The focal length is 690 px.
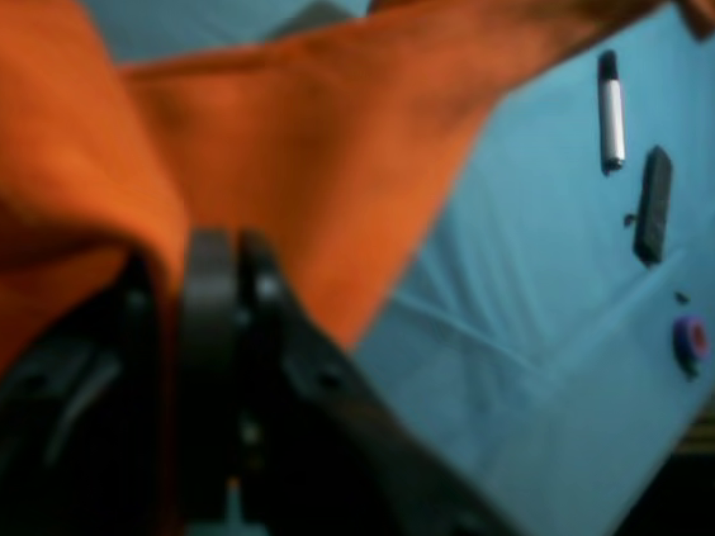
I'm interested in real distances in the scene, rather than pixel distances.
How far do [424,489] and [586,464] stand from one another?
1.970 ft

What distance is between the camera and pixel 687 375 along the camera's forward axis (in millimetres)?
803

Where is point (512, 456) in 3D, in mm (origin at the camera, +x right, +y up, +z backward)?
(112, -143, -547)

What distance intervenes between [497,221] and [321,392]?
538mm

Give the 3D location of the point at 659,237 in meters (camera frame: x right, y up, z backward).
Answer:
(0.301, 0.028, -0.804)

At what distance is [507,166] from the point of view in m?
0.634

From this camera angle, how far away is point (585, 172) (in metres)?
0.731

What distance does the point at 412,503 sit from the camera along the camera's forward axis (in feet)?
0.219

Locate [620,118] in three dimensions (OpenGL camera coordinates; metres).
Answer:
(0.256, 0.149, -0.791)

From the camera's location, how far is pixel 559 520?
573 mm

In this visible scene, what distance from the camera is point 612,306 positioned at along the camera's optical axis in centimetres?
71.6

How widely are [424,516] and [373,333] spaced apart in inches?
15.72

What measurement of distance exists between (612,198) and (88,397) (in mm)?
742

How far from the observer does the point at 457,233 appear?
561 millimetres

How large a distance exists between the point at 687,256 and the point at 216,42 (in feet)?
2.085

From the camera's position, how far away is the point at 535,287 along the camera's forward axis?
625mm

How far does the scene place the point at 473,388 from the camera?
0.532 m
